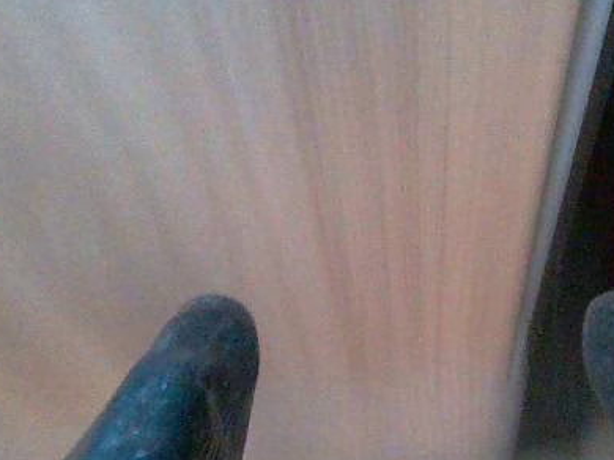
Would you say the point at (126, 284) is behind the point at (227, 90), depth-wise, from the camera's view? (yes/no)
Yes
what depth is the point at (331, 7) at
I need it in inches. Roughly is fine.
10
Can you tell how far the point at (569, 49) is from the camera, in inches? Roughly is fine.
11
Find the distance between the point at (251, 51) and the camera. I need it in inches. Roughly is fine.
11
Can you see whether the point at (76, 178) or the point at (432, 278) is farther from the camera?
point at (432, 278)
distance from the point at (432, 278) to the point at (569, 49), in inches? Roughly is fine.
7
